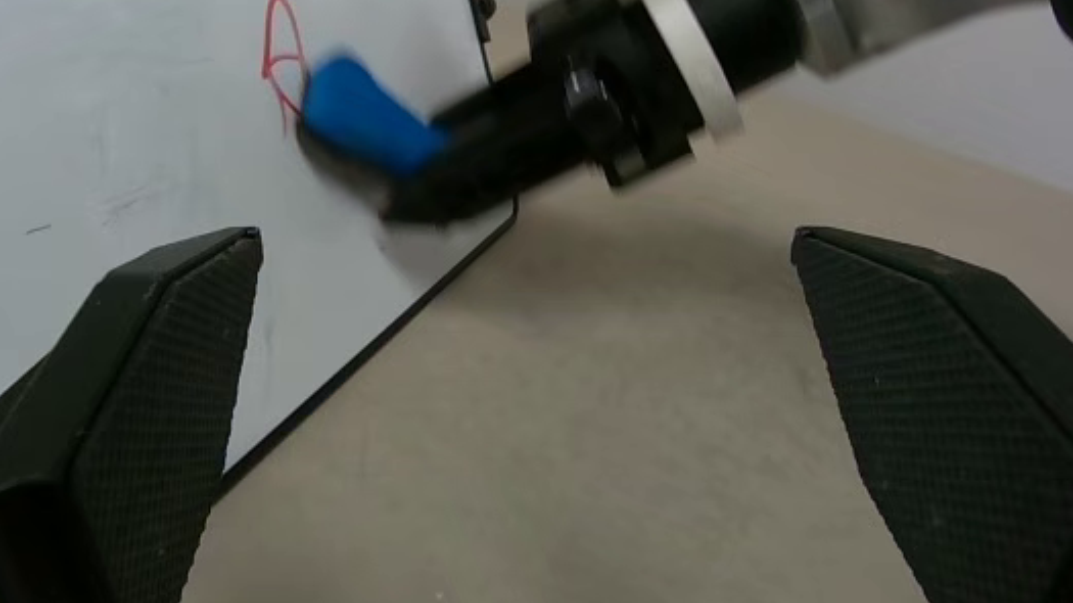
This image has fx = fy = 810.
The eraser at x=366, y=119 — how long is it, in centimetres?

I'd put the eraser at x=366, y=119 at 4.5 centimetres.

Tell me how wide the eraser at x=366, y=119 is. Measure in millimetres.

I'd say 25 millimetres.

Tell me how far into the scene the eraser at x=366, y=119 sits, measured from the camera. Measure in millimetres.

Around 251 millimetres.

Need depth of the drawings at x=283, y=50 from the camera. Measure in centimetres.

Close to 24.6 centimetres.

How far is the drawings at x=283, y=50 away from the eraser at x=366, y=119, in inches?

About 1.3 inches, straight-line.

